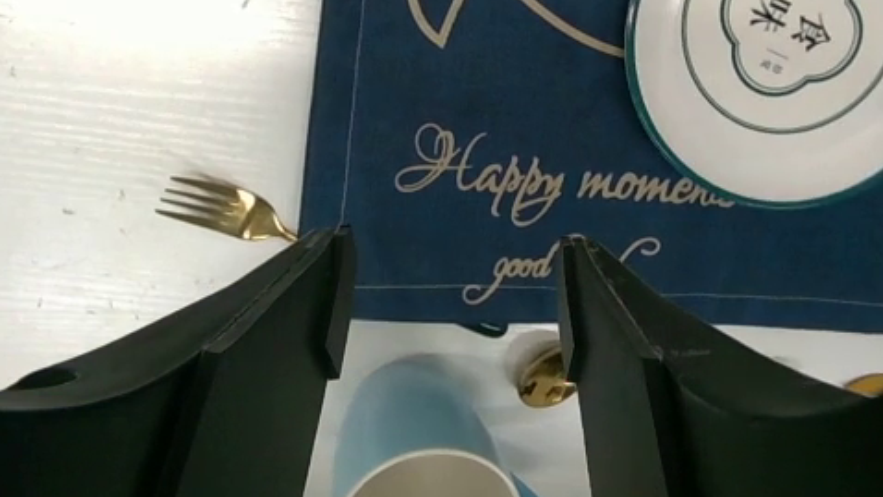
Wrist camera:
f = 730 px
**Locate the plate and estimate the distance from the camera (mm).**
(793,26), 398 millimetres

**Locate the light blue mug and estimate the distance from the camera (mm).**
(425,496), 332 millimetres

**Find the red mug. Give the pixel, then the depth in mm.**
The camera can't see the red mug from here.

